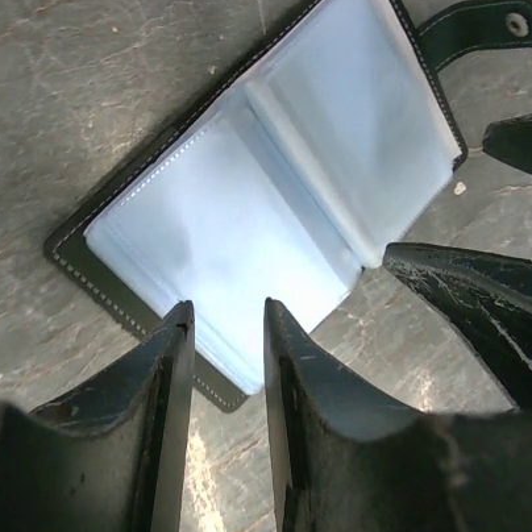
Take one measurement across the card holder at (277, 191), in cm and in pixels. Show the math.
True span ≈ 17.5 cm
Opposite edges: (136, 332), (450, 7)
Apparent span = √((450 - 136)² + (332 - 7)²) = 452 px
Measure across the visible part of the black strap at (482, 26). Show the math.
True span ≈ 1.9 cm
Opposite edges: (476, 0), (487, 48)
Apparent span = √((487 - 476)² + (48 - 0)²) = 49 px
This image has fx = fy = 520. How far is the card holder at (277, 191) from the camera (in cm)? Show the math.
Distance from the camera = focal length · true span / apparent span = 520 · 17.5 / 452 = 20.1 cm
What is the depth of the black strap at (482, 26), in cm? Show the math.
Distance from the camera = focal length · true span / apparent span = 520 · 1.9 / 49 = 20.2 cm
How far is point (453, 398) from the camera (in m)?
0.282
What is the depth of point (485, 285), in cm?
14.6
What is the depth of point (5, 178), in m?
0.153
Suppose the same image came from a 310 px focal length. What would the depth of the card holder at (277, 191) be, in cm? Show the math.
Distance from the camera = focal length · true span / apparent span = 310 · 17.5 / 452 = 12.0 cm
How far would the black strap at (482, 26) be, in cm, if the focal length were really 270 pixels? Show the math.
Distance from the camera = focal length · true span / apparent span = 270 · 1.9 / 49 = 10.5 cm
